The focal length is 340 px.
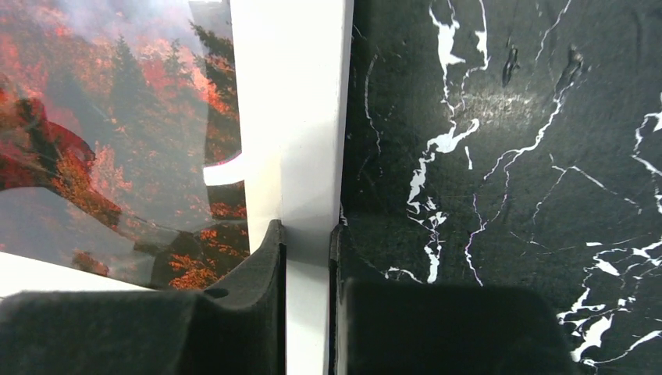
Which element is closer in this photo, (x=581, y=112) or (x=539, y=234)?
(x=581, y=112)

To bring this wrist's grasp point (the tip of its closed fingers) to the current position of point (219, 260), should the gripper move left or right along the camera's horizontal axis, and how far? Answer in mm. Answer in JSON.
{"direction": "left", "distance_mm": 54}

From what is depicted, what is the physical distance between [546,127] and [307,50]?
0.100m

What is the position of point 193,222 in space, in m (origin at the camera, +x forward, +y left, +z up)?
(0.177, 0.072, -0.016)

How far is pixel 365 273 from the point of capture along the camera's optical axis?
87 millimetres

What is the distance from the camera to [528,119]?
0.444 feet

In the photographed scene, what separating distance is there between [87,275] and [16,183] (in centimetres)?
7.0

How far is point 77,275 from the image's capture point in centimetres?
22.4

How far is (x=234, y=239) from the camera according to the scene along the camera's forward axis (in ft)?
0.582

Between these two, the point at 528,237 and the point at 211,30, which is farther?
the point at 528,237

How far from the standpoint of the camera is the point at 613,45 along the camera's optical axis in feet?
0.387

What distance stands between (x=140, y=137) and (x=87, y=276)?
124mm

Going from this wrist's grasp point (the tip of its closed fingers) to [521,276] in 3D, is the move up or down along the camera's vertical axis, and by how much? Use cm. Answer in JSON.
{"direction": "down", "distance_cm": 2.7}

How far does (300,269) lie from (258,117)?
0.070m

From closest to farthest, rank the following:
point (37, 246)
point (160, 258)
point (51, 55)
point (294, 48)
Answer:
point (294, 48) < point (51, 55) < point (160, 258) < point (37, 246)

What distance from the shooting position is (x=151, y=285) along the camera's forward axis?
0.689 feet

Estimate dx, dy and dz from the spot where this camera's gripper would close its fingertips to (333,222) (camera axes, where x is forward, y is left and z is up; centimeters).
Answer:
(-0.8, -0.9, 0.5)

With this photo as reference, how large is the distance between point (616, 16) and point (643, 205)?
0.081m

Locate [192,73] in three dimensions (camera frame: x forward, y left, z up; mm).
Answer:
(141, 58, 49)

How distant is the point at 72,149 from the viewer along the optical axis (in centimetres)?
17.2

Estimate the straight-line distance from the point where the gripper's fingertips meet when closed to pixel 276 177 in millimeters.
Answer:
29

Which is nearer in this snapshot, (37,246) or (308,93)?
(308,93)

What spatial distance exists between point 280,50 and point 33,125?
14.2cm

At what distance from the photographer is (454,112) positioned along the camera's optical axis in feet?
0.457

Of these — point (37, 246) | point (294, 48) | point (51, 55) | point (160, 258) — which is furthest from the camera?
point (37, 246)

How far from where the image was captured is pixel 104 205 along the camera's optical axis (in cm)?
18.6

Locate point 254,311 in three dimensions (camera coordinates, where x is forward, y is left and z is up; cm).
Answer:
(7.4, 1.7, -2.7)
